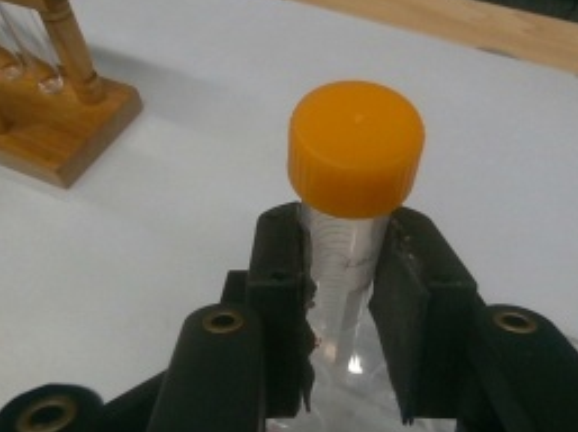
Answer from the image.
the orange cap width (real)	16 mm
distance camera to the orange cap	60 mm
